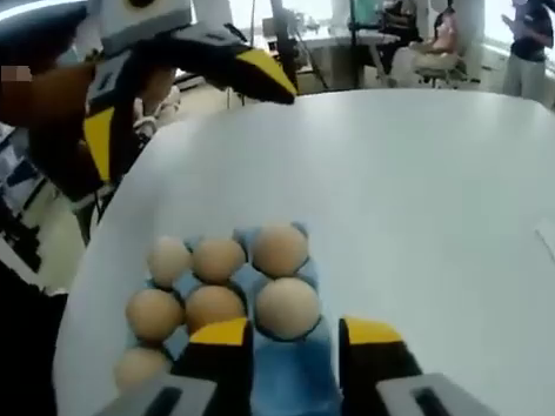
Question: Can you estimate how far the white table near (x=446, y=208) is from the blue egg tray near (x=295, y=414)?
A: 6.1 inches
B: 9.0 inches
Answer: B

Question: I want to know how far the spot at pixel (x=415, y=133) is from the camera.
A: 59.9 inches
B: 27.6 inches
C: 12.8 inches
Answer: C

Question: The spot at pixel (x=135, y=306) — depth?
A: 9.2 inches
B: 5.4 inches
Answer: B

Question: Order the white table near (x=446, y=208) and the blue egg tray near (x=295, y=414) by distance to the camera: which is closest?
A: the white table
B: the blue egg tray
Answer: B

Question: What depth would a depth sensor at the camera report for the spot at pixel (x=340, y=145)?
A: 25.6 inches
B: 12.9 inches
Answer: B

Question: how far away is the spot at pixel (x=115, y=207) from the camera in this shot
A: 7.0 inches
B: 12.6 inches
C: 22.7 inches
Answer: B

Question: What is the distance between the camera and the spot at pixel (x=465, y=92)?
A: 18.0 inches
B: 26.6 inches
Answer: A

Question: What depth does the camera see the spot at pixel (x=182, y=187) at?
A: 12.5 inches
B: 6.5 inches
C: 3.3 inches
D: 1.7 inches
Answer: A

